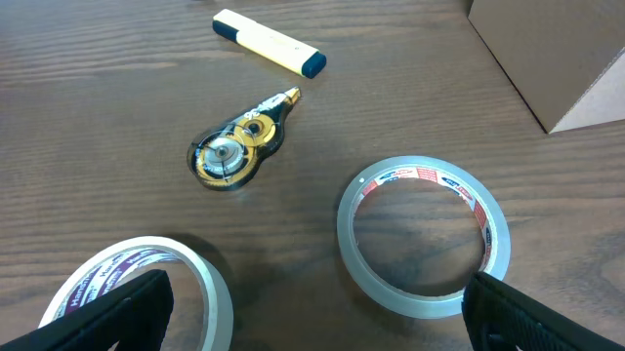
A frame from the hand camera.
After rotating the image a quarter turn to the right, would the tape roll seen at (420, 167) sit above or below the yellow-black correction tape dispenser?
a. below b. above
=> a
A cursor meant for the yellow-black correction tape dispenser was placed on the tape roll by mistake. Which direction, as seen in this photo, corrects it: left or right?
a. right b. left
=> b
